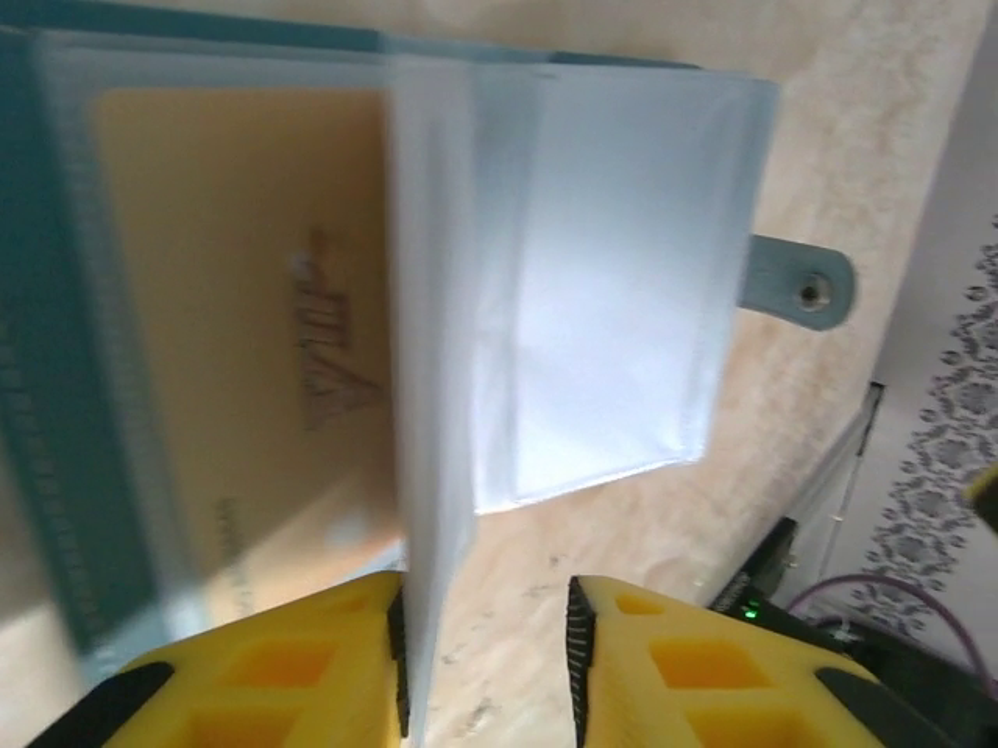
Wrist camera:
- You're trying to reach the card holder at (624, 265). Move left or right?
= right
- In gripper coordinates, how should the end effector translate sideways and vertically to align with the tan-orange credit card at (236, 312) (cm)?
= 3.6 to the left, then 4.3 up
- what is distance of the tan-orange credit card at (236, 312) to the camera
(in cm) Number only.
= 8.4
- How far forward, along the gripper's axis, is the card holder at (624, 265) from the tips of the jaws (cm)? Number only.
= 6.0
